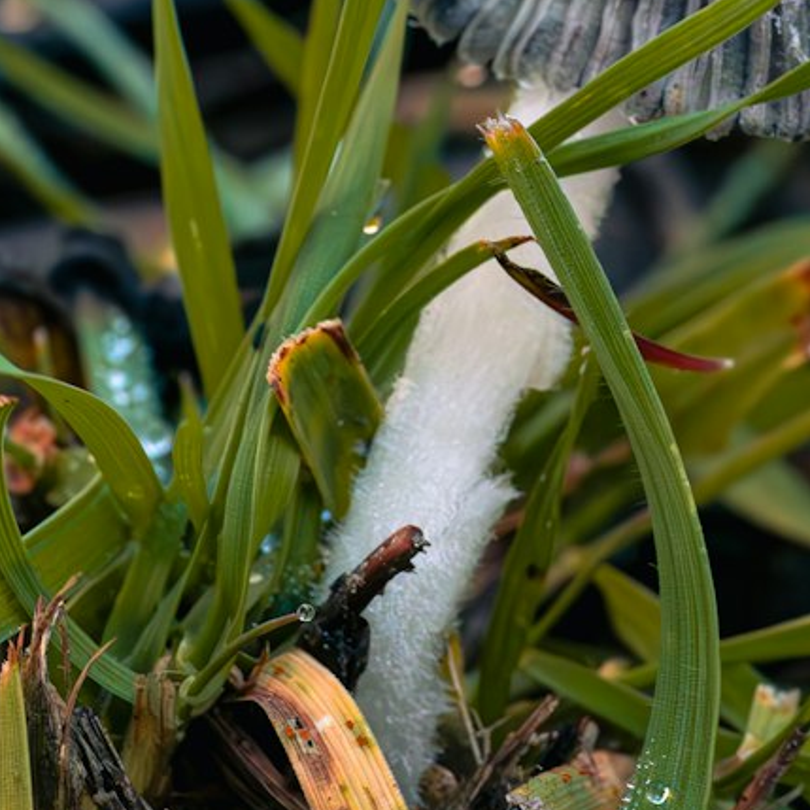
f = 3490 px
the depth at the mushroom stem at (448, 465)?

roughly 15.0cm

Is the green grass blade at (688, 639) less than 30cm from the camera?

yes

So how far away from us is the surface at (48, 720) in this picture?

roughly 13.8cm

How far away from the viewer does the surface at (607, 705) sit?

roughly 15.4cm

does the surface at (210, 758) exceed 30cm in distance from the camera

no

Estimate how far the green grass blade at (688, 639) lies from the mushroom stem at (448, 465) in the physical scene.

roughly 1.5cm

